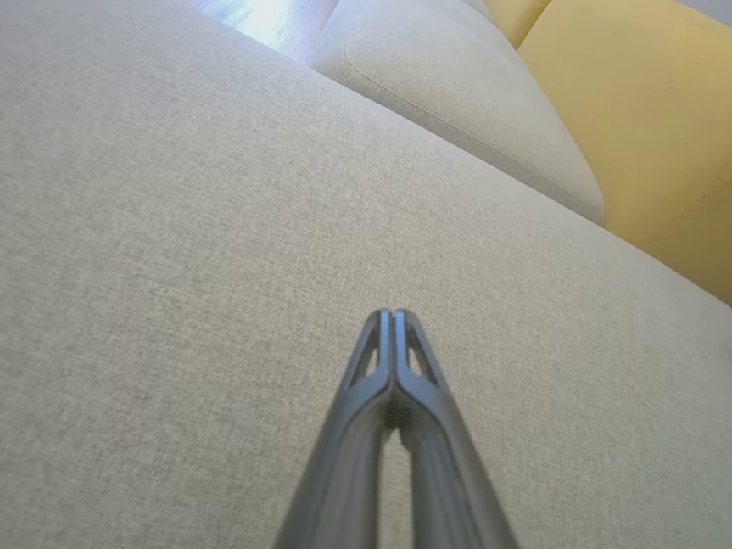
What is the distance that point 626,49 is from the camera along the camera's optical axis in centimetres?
92.0

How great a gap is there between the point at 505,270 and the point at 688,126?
64.9 cm

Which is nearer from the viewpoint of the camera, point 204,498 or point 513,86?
point 204,498

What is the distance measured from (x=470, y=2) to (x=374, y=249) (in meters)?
1.781

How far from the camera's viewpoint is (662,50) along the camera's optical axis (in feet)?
2.680

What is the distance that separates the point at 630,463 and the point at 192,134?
0.334m

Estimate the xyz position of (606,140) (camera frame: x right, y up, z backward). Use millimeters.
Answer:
(515, 289, -859)

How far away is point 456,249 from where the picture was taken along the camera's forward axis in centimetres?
29.4

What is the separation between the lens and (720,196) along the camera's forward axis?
61.8 centimetres

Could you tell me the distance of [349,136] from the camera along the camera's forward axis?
0.338m

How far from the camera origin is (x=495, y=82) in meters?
0.773

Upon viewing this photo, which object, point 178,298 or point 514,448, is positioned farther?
point 514,448

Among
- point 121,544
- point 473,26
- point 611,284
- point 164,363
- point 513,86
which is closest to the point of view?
point 121,544

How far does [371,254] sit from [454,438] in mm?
190

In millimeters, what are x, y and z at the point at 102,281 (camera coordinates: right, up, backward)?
(-108, -3, -175)

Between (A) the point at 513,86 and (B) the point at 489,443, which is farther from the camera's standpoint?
(A) the point at 513,86

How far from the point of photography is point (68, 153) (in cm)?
20.8

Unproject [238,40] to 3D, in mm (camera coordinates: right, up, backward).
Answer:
(-117, 216, -390)

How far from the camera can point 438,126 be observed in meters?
0.615

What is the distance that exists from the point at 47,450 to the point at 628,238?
84.5 cm

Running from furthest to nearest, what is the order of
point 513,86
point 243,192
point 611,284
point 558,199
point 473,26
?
1. point 473,26
2. point 513,86
3. point 558,199
4. point 611,284
5. point 243,192

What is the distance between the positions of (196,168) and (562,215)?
37.9 cm

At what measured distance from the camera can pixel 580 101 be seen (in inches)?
39.40
